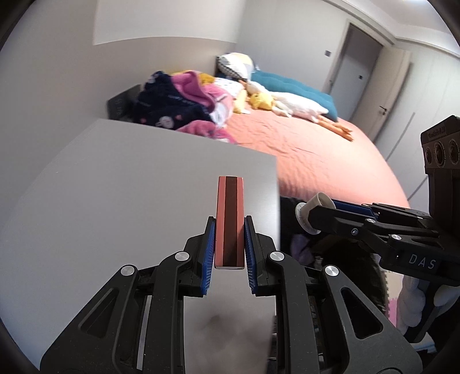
Given a 40 millimetres finger opening, is the thin salmon-pink box at (230, 221) narrow enough?
yes
To get the thin salmon-pink box at (230, 221) over to the cap at (311, 202), would it have to go right or left in the image?
right
Quick one: in the image, is the thin salmon-pink box at (230, 221) right of the door at (356, 63) or left of it?
left
On screen, must the door at (356, 63) move down or up to reach the thin salmon-pink box at (230, 221)?
down
When the cap at (311, 202) is moved to the door at (356, 63), is the motion up or down in the image?
up
